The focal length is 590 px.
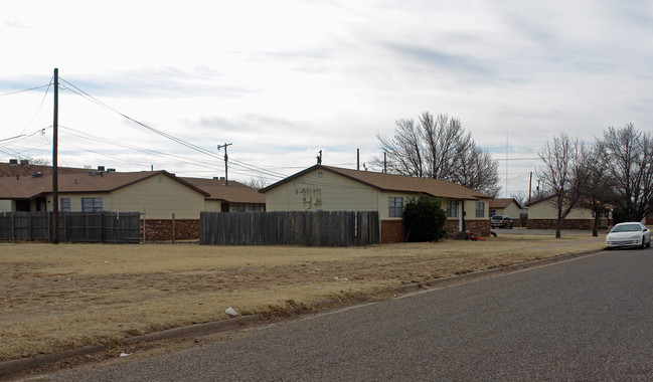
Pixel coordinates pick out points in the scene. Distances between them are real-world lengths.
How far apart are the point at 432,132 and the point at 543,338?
50.7m

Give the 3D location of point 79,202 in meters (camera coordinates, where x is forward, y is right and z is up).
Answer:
(39.25, -16.48, -0.77)

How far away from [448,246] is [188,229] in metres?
20.1

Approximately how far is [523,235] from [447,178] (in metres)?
12.6

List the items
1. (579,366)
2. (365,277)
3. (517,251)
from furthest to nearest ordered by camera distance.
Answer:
(517,251) > (365,277) > (579,366)

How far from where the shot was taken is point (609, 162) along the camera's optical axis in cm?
4928

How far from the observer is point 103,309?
9797mm

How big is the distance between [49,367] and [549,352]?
597cm

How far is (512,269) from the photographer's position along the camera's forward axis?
18.9 metres

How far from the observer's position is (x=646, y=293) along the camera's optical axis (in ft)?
40.6

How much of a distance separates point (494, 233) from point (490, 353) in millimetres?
40024

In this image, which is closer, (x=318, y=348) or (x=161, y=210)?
(x=318, y=348)

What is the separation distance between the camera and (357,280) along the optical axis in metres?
14.4

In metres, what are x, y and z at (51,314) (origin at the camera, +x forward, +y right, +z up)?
(9.28, -4.34, -1.95)

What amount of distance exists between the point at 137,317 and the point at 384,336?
12.6 ft

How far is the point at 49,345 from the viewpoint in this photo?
7277 mm

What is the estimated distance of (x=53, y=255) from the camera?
23484 millimetres

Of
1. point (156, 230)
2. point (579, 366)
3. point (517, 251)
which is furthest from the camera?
point (156, 230)

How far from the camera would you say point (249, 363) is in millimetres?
6895

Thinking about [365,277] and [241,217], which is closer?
[365,277]

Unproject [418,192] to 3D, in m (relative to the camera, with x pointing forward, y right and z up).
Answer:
(36.53, 5.70, -0.09)

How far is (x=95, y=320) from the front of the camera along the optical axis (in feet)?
28.8

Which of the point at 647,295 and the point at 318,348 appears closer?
the point at 318,348
